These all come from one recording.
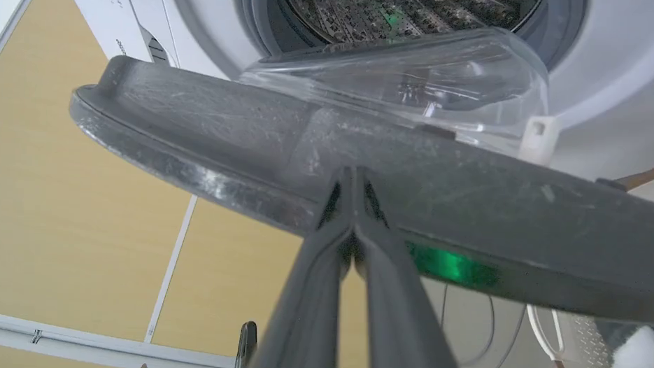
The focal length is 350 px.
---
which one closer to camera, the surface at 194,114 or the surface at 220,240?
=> In the depth comparison of the surface at 194,114 and the surface at 220,240, the closer one is the surface at 194,114.
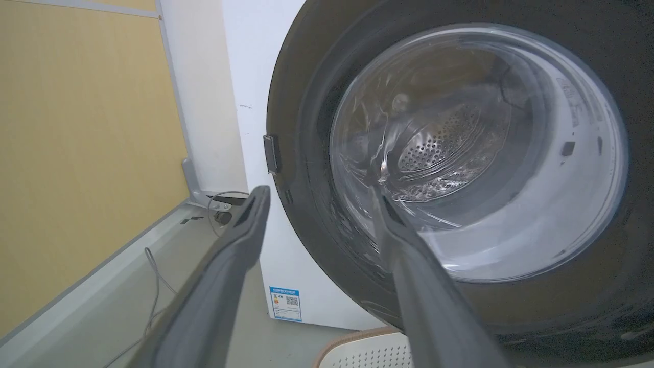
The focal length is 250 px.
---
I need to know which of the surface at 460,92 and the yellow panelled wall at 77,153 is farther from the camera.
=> In terms of distance to the camera, between the surface at 460,92 and the yellow panelled wall at 77,153 the larger belongs to the yellow panelled wall at 77,153.
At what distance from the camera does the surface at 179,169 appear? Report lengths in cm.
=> Looking through the camera, the surface at 179,169 is about 99.4 cm away.
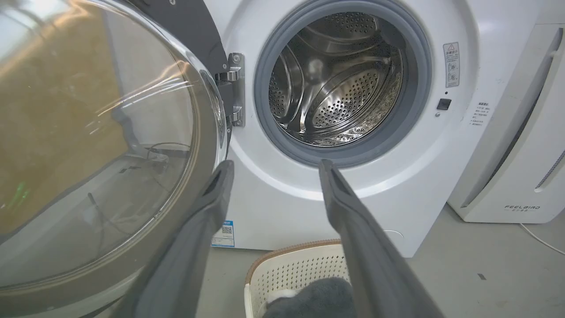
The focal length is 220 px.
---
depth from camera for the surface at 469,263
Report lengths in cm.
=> In camera coordinates, the surface at 469,263 has a depth of 63.6 cm.
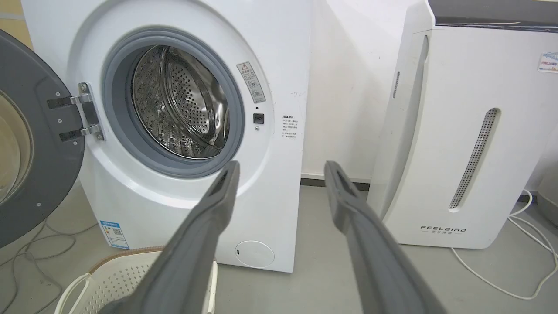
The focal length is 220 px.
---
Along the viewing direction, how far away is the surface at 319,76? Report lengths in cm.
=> From where the picture was taken, the surface at 319,76 is about 85.5 cm away.
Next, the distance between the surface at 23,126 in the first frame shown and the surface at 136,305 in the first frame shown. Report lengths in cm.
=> The Euclidean distance from the surface at 23,126 in the first frame shown to the surface at 136,305 in the first frame shown measures 58.3 cm.
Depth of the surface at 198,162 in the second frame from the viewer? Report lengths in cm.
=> The depth of the surface at 198,162 in the second frame is 107.0 cm.
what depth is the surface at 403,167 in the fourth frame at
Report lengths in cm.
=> The camera's distance to the surface at 403,167 in the fourth frame comes out to 64.6 cm.
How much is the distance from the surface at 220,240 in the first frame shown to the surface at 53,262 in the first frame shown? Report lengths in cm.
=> As the crow flies, the surface at 220,240 in the first frame shown to the surface at 53,262 in the first frame shown is 45.3 cm.
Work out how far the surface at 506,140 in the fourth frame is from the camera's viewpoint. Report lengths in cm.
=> The photo places the surface at 506,140 in the fourth frame at a depth of 51.6 cm.
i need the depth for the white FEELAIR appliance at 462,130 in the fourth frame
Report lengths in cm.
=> From the lens, the white FEELAIR appliance at 462,130 in the fourth frame is about 52.5 cm away.
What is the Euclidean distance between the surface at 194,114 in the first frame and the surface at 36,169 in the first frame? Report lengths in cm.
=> The surface at 194,114 in the first frame and the surface at 36,169 in the first frame are 112.4 cm apart.
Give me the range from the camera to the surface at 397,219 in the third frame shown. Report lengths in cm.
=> The surface at 397,219 in the third frame shown appears at a camera distance of 53.8 cm.
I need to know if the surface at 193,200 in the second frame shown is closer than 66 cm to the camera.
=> No.
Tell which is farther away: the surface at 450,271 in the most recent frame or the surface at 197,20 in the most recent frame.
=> Of the surface at 450,271 in the most recent frame and the surface at 197,20 in the most recent frame, the one farther from the camera is the surface at 450,271 in the most recent frame.
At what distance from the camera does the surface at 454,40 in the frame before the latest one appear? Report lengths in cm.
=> Along the camera's viewing axis, the surface at 454,40 in the frame before the latest one is 35.5 cm out.
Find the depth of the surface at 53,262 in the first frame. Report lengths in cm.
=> The depth of the surface at 53,262 in the first frame is 97.9 cm.
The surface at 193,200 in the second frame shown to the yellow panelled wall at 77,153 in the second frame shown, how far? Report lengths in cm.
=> As the crow flies, the surface at 193,200 in the second frame shown to the yellow panelled wall at 77,153 in the second frame shown is 47.0 cm.
